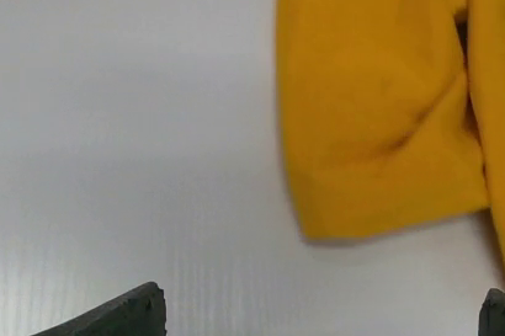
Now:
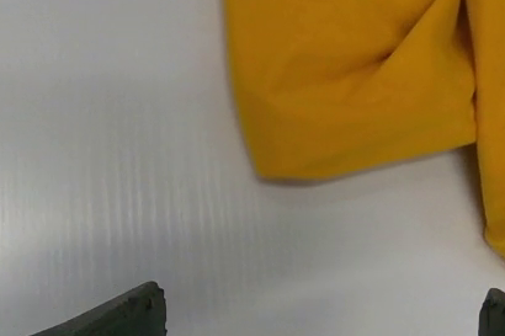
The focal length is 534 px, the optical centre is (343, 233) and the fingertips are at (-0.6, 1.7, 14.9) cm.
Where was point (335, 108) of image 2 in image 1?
[367, 181]
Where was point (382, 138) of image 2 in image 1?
[406, 203]
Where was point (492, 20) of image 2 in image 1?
[491, 106]
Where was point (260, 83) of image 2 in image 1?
[307, 164]
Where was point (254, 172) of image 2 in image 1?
[301, 235]
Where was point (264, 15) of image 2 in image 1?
[309, 112]
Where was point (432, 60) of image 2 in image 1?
[445, 141]
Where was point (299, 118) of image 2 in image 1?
[338, 189]
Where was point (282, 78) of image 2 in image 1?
[325, 159]
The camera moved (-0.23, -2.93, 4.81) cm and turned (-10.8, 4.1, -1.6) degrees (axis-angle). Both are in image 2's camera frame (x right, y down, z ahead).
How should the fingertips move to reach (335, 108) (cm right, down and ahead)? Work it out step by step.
Match in image 1: (367, 181)
Lens distortion: small
With the camera's turn undone = (367, 181) rotated by (10.8, -4.1, 1.6) degrees = (332, 76)
Disparity in y = 76 - 108 = -32 px
Pixels from centre = 76 - 233 = -157 px
Depth = (focal length * move down - pixels from centre * move ahead) / disparity = (534 * (-2.93) - (-157) * 4.81) / (-32) = (-1564.62 - (-755.17)) / (-32) = -809.45 / (-32) = 25.3 cm
Right of the camera = (x - centre x) * depth / focal length = (335 - 343) * 25.3 / 534 = -0.4 cm
Down from the camera = (y - centre y) * depth / focal length = (108 - 233) * 25.3 / 534 = -5.9 cm
From the fingertips = (right, down, depth) - fingertips = (-0.4, -5.9, 25.3) - (-0.6, 1.7, 14.9) = (0.2, -7.6, 10.4) cm
Between the fingers? no
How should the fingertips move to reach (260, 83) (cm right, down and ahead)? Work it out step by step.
Match in image 1: (307, 164)
Lens distortion: small
With the camera's turn undone = (307, 164) rotated by (10.8, -4.1, 1.6) degrees = (269, 55)
Disparity in y = 55 - 83 = -28 px
Pixels from centre = 55 - 233 = -178 px
Depth = (focal length * move down - pixels from centre * move ahead) / disparity = (534 * (-2.93) - (-178) * 4.81) / (-28) = (-1564.62 - (-856.18)) / (-28) = -708.44 / (-28) = 25.3 cm
Right of the camera = (x - centre x) * depth / focal length = (260 - 343) * 25.3 / 534 = -3.9 cm
Down from the camera = (y - centre y) * depth / focal length = (83 - 233) * 25.3 / 534 = -7.1 cm
From the fingertips = (right, down, depth) - fingertips = (-3.9, -7.1, 25.3) - (-0.6, 1.7, 14.9) = (-3.3, -8.8, 10.4) cm
Between the fingers? no
